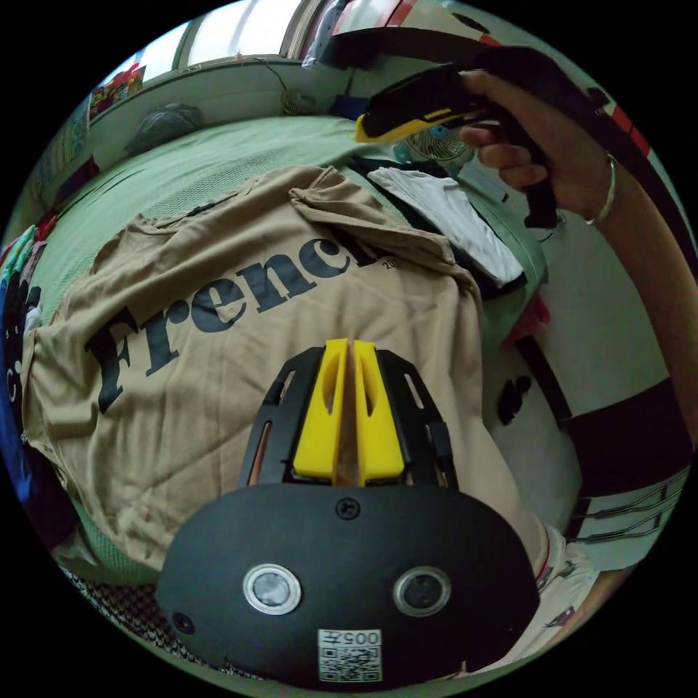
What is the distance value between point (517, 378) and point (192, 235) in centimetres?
145.0

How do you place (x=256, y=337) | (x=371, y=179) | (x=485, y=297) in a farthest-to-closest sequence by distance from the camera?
(x=371, y=179), (x=485, y=297), (x=256, y=337)

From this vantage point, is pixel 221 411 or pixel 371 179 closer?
pixel 221 411

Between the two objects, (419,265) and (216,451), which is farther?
(419,265)

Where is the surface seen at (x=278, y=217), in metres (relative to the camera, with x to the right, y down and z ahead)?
(-0.115, -0.206, 0.255)

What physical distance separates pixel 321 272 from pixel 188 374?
7.43 inches

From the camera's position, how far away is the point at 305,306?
8.61 inches

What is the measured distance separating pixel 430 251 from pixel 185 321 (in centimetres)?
32.0

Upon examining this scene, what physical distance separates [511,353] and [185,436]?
4.653ft

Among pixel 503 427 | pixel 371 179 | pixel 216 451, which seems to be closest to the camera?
pixel 216 451

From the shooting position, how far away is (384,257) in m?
0.27

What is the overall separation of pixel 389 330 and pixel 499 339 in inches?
10.83

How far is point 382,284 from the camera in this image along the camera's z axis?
0.824 feet

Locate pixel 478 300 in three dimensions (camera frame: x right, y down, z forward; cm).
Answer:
(18.9, -8.3, 27.3)

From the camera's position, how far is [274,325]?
201 mm

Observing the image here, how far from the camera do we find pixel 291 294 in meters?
0.22

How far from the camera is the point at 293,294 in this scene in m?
0.22

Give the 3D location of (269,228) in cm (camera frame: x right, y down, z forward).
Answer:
(-12.0, -17.8, 24.2)

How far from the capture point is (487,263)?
0.937 ft

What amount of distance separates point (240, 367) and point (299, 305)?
9.1 centimetres

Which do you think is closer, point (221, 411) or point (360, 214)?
point (221, 411)

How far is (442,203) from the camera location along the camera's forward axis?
0.36m

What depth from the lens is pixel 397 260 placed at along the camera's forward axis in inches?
10.70
